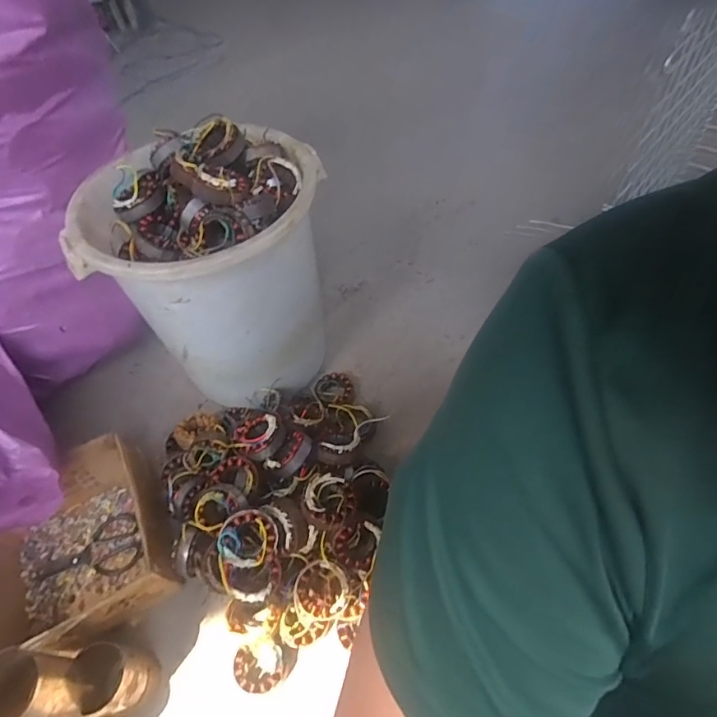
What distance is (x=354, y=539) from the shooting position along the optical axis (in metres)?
0.808

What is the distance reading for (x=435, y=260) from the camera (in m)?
1.391

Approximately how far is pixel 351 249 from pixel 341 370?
45.7 centimetres

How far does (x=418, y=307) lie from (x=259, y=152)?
0.564 m

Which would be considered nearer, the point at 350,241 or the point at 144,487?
the point at 144,487

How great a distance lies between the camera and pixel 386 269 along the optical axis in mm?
1333

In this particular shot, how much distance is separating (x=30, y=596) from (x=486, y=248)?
1.301 meters

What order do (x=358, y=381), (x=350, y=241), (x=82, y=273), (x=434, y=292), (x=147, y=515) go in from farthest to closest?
(x=350, y=241) → (x=434, y=292) → (x=358, y=381) → (x=147, y=515) → (x=82, y=273)

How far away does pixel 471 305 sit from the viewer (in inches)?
47.45

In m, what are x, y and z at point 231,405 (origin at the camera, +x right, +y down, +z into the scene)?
(-0.277, 0.103, 1.038)

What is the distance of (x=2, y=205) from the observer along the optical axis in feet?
2.530

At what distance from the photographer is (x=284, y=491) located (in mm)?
845

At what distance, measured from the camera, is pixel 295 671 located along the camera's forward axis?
30.14 inches

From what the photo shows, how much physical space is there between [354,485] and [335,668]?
0.936 ft

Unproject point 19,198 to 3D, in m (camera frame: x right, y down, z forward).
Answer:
(-0.555, -0.262, 0.780)

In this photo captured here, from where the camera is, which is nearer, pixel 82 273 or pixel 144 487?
pixel 82 273

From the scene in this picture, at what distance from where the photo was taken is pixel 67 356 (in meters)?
1.033

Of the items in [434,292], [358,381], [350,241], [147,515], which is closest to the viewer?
[147,515]

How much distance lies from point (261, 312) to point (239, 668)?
0.589m

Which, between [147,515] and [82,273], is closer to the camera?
[82,273]

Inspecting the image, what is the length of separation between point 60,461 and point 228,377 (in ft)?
1.128

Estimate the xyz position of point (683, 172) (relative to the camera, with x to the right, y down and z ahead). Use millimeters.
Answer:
(824, -472, 1208)

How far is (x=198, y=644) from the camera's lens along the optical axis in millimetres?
797
